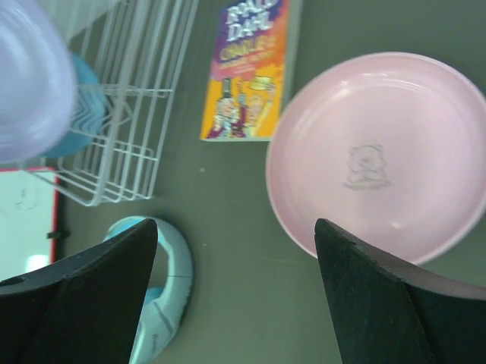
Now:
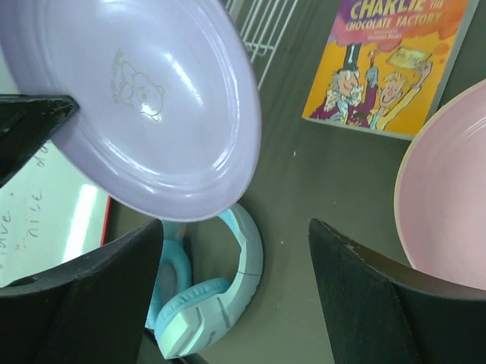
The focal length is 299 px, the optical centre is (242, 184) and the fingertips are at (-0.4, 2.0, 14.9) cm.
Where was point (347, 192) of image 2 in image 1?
[242, 190]
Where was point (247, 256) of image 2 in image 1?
[175, 261]
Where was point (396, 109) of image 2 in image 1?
[260, 120]
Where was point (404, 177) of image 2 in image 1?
[271, 169]
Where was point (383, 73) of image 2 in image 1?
[248, 96]
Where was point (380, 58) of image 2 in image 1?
[244, 85]
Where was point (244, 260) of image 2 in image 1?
[172, 264]
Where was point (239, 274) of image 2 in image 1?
[170, 278]
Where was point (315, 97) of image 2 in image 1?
[207, 122]
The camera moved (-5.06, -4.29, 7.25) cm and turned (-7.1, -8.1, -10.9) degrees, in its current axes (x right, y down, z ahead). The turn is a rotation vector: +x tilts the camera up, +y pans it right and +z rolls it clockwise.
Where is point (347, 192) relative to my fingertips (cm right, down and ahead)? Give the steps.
Same point in image 1: (242, 190)
Lens distortion: small
Corrected for the turn = (242, 190) rotated by (7.1, 8.1, 10.9) degrees = (287, 157)
Parallax in x = 287 − 347 = -60 px
Pixels from centre = 287 − 242 = 45 px
Depth = (focal length × move right − pixels from centre × move ahead) ÷ parallax = (299 × (-5.06) − 45 × 7.25) ÷ (-60) = (-1512.94 − 326.25) ÷ (-60) = -1839.19 ÷ (-60) = 30.7 cm
Right of the camera = (x − centre x) × depth ÷ focal length = (347 − 242) × 30.7 ÷ 299 = 10.8 cm
Down from the camera = (y − centre y) × depth ÷ focal length = (192 − 184) × 30.7 ÷ 299 = 0.8 cm
Offset = (right, down, depth) − fingertips = (10.8, 0.8, 30.7) − (-0.4, 2.0, 14.9) = (11.2, -1.2, 15.8) cm
Between the fingers? no
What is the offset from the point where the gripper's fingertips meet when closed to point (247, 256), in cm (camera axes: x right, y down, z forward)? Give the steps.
Same point in image 1: (175, 261)
Lens distortion: small
Corrected for the turn = (175, 261) rotated by (7.1, 8.1, 10.9) degrees = (210, 212)
Parallax in y = 212 − 256 = -44 px
Pixels from centre = 212 − 184 = 28 px
Depth = (focal length × move down − pixels from centre × move ahead) ÷ parallax = (299 × (-4.29) − 28 × 7.25) ÷ (-44) = (-1282.71 − 203) ÷ (-44) = -1485.71 ÷ (-44) = 33.8 cm
Right of the camera = (x − centre x) × depth ÷ focal length = (247 − 242) × 33.8 ÷ 299 = 0.6 cm
Down from the camera = (y − centre y) × depth ÷ focal length = (256 − 184) × 33.8 ÷ 299 = 8.1 cm
Offset = (right, down, depth) − fingertips = (0.6, 8.1, 33.8) − (-0.4, 2.0, 14.9) = (1.0, 6.1, 18.9) cm
Between the fingers? no
